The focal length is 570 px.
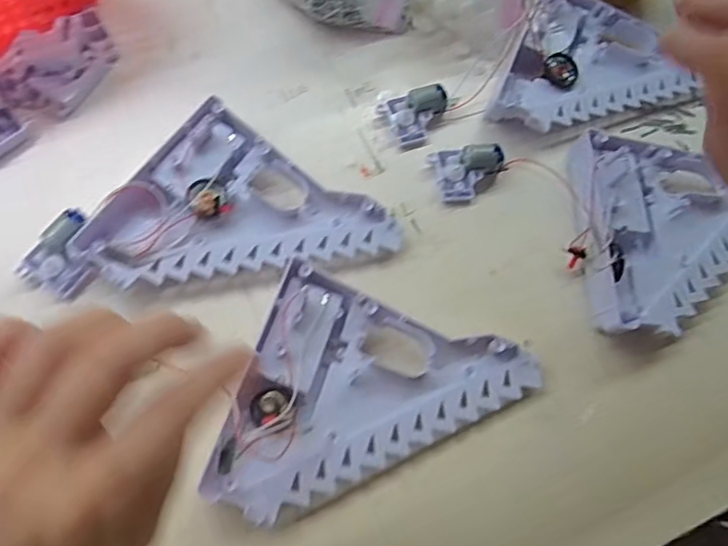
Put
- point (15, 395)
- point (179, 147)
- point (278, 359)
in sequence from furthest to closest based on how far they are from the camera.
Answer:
point (179, 147)
point (278, 359)
point (15, 395)

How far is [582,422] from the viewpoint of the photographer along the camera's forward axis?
14.40 inches

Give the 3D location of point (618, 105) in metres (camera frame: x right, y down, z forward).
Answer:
(0.185, -0.125, 0.434)

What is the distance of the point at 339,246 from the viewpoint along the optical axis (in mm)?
366

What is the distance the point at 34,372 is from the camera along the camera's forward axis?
0.177 meters

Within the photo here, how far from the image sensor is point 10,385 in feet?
0.578

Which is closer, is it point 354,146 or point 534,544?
point 534,544

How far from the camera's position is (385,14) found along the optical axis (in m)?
0.405

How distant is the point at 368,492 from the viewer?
0.329 meters

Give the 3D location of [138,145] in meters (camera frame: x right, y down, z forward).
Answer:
(-0.162, -0.091, 0.388)

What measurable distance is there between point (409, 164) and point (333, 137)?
5.9 centimetres

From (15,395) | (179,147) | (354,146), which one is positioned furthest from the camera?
(354,146)

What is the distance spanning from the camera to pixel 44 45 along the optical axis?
37.1 centimetres

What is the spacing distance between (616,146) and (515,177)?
0.223ft

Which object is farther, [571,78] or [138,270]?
[571,78]

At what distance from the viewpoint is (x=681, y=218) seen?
394 mm

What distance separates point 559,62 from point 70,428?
394 millimetres

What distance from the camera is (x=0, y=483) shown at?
172 millimetres

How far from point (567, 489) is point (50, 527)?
0.277 meters

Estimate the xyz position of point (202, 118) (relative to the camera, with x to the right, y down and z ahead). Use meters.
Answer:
(-0.108, -0.103, 0.362)

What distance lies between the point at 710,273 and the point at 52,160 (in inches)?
17.29

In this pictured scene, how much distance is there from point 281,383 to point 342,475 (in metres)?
0.057

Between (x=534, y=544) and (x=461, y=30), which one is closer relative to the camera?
(x=534, y=544)
